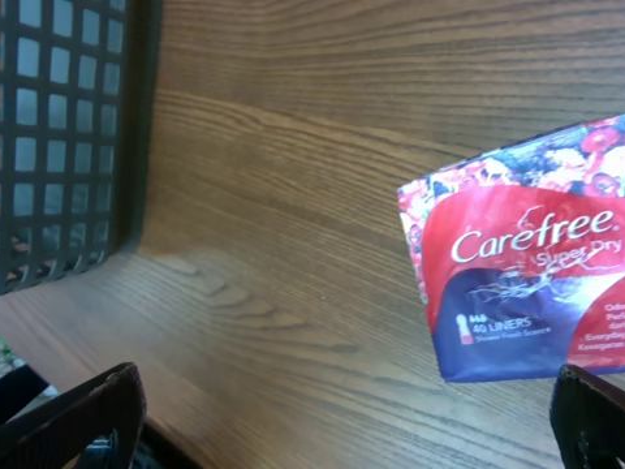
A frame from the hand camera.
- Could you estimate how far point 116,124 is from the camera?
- 411 millimetres
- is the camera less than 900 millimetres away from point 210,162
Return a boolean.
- True
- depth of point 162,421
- 481 millimetres
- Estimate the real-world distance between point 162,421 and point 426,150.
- 410 millimetres
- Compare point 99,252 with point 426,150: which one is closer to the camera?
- Point 426,150
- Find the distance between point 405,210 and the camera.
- 242 millimetres
